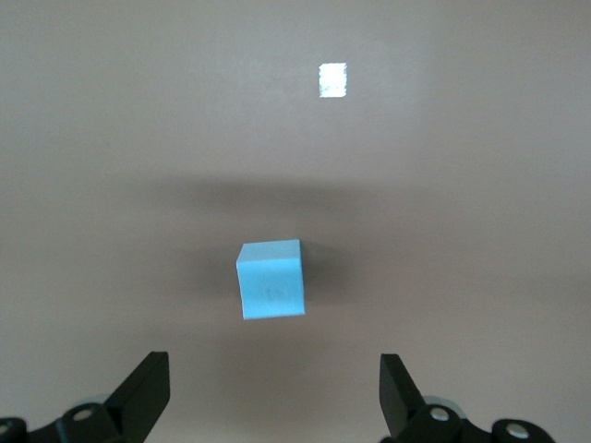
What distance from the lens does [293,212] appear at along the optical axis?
38.6cm

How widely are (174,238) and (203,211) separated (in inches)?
1.79

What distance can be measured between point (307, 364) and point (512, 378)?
258 mm

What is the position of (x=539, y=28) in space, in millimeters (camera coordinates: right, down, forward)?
(232, -190, 342)

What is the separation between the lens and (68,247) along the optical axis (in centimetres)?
39.0

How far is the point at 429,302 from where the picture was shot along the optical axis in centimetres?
41.6

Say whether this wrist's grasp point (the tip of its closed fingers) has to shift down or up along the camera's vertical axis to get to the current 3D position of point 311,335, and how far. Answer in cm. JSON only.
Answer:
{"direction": "down", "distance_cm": 6.8}

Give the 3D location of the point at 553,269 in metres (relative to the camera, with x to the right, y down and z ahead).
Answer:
(0.293, 0.050, 0.408)

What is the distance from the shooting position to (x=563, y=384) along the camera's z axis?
44.9 cm

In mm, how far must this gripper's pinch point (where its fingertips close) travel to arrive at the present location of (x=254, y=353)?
284

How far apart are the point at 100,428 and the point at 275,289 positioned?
25.1 cm

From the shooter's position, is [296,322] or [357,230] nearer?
[357,230]

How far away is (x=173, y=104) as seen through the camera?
35.4 cm

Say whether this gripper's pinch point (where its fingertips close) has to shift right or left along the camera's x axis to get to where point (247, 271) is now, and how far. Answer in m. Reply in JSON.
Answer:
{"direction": "left", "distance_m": 0.038}

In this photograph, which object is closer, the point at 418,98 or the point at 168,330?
the point at 418,98

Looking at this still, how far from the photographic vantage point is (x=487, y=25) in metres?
0.340

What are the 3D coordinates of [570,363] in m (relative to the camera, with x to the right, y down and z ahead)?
(0.338, 0.171, 0.441)

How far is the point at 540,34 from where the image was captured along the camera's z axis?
0.343 m

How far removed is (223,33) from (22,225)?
29.5cm

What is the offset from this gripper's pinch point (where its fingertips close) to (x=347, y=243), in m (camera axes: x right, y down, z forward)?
(0.065, -0.043, 0.231)

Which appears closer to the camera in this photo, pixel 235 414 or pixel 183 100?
pixel 183 100

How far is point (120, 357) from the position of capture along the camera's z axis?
0.427 meters

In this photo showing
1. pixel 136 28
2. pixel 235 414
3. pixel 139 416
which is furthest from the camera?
pixel 235 414

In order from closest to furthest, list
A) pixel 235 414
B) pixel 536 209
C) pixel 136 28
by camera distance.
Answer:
pixel 136 28
pixel 536 209
pixel 235 414

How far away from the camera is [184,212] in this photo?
38.3 centimetres

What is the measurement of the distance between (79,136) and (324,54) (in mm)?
258

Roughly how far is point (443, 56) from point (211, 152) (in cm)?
24.9
